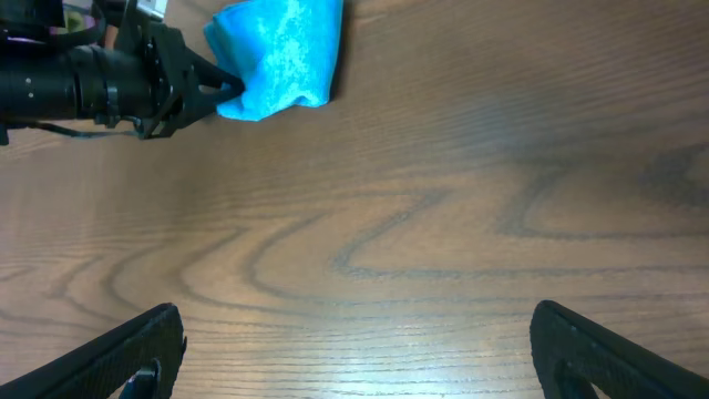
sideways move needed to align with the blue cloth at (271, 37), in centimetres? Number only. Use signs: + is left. 7.8
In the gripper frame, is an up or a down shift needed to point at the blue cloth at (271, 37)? up
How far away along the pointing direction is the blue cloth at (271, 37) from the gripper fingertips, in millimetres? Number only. 302
